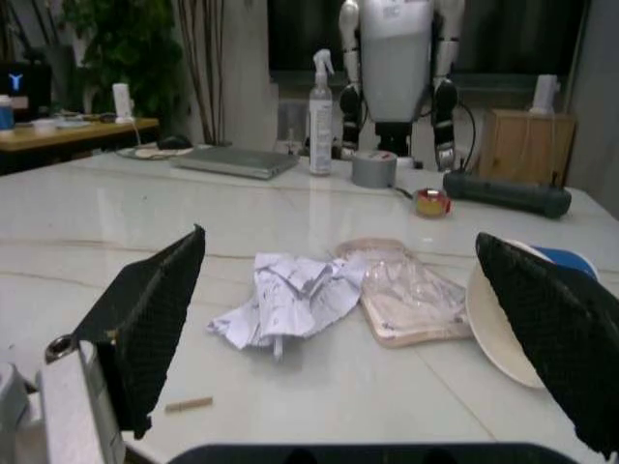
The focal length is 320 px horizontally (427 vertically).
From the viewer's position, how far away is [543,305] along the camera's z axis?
0.281ft

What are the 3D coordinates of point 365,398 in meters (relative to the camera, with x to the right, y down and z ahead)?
(0.047, 0.095, 0.245)

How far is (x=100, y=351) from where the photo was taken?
6.9 cm

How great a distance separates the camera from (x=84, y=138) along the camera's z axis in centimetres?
153.2

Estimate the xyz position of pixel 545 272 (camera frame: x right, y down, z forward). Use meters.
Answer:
(0.067, 0.007, 0.086)

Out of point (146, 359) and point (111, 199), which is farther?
point (111, 199)

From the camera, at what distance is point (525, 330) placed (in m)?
0.093

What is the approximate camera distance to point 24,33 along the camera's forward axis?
115.47 inches

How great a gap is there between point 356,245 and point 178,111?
10.294ft

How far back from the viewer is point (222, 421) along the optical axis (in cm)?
22.9

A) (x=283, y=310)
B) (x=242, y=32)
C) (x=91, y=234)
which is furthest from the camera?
(x=242, y=32)

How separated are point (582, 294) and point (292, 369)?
21.9 centimetres

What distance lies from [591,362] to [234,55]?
299.8cm

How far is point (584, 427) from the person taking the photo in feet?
0.257

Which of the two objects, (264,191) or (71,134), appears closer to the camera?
(264,191)

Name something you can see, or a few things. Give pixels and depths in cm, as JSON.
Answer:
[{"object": "paper", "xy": [290, 301], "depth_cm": 27.8}, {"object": "cup", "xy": [495, 324], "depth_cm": 27.5}]

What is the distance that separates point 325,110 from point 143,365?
70.0 centimetres

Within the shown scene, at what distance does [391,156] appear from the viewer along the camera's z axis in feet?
2.355
